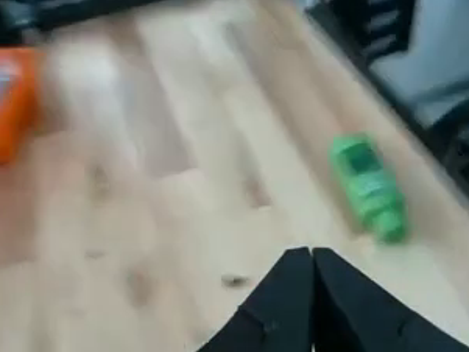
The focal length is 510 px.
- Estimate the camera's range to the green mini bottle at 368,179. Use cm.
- I'd estimate 38.8 cm.
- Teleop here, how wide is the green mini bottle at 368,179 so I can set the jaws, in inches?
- About 1.6 in, judging by the image.
